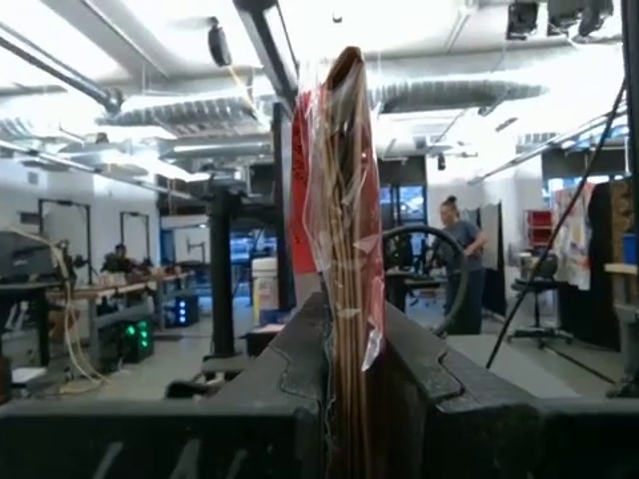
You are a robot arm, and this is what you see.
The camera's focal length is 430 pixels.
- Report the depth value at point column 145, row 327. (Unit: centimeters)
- Approximately 484.1 centimeters.
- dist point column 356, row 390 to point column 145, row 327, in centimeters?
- Approximately 525.9 centimeters.
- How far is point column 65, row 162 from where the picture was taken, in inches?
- Approximately 193.4 inches.
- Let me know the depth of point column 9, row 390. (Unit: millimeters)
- Approximately 3465 millimeters.
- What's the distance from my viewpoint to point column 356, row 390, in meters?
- Approximately 0.076 meters.
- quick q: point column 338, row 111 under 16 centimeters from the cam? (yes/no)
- Yes.
